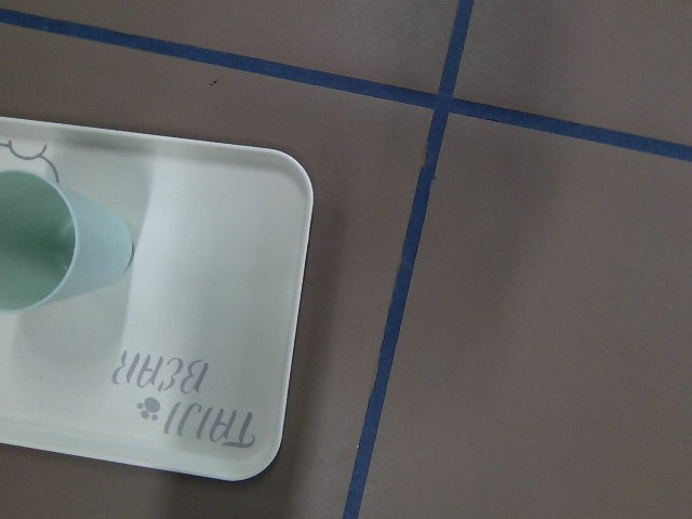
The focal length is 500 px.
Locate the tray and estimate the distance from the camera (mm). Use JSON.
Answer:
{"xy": [217, 325], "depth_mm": 345}

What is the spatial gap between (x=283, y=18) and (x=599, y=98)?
223 mm

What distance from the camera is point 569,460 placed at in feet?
1.096

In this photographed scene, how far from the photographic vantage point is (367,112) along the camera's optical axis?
345mm

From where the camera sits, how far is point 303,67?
0.347 meters

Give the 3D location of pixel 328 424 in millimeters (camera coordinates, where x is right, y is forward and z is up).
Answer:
(-13, 341, -114)

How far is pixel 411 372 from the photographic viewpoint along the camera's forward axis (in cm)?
34.0

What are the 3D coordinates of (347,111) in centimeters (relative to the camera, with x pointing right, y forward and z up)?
(0.0, 34.5, 10.1)

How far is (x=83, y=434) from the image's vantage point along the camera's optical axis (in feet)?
1.139

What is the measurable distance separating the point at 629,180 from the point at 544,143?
2.44 inches

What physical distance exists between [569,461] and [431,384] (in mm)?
104

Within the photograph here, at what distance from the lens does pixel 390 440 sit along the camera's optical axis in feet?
1.114

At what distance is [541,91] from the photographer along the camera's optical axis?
340mm

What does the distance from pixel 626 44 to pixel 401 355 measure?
26.0cm

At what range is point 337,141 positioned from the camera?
34.5 centimetres
